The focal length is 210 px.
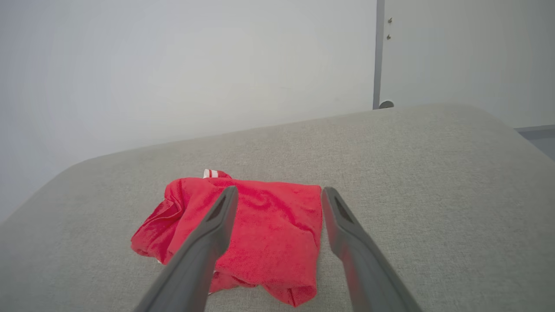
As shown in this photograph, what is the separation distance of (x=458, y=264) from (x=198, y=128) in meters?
0.737

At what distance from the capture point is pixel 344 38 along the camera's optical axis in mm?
539

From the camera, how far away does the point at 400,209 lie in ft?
0.806

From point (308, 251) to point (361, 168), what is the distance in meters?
0.160

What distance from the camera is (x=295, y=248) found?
196 mm

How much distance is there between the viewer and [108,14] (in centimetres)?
55.2

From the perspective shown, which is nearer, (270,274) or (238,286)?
(270,274)

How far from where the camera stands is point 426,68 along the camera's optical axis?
0.575m

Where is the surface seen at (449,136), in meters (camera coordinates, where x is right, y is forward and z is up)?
(0.272, 0.332, 0.029)

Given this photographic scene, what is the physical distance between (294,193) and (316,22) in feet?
1.515

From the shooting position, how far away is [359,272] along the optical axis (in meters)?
0.063

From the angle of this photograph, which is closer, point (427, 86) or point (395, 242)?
point (395, 242)

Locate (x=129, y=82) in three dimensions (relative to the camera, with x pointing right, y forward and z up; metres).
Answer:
(-0.467, 0.668, 0.230)

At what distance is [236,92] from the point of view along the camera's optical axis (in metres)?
0.656

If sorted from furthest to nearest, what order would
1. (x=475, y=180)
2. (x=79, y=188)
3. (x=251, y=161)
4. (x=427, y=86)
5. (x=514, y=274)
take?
1. (x=427, y=86)
2. (x=79, y=188)
3. (x=251, y=161)
4. (x=475, y=180)
5. (x=514, y=274)

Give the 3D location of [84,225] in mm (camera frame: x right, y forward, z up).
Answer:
(-327, 353, -121)

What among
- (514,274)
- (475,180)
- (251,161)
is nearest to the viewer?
(514,274)

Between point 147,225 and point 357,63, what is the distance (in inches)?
23.25

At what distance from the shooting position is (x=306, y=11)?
512mm

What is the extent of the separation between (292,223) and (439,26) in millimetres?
616

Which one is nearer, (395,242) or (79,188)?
(395,242)

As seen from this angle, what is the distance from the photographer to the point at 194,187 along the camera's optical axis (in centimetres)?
26.6

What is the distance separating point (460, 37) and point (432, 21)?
89 millimetres
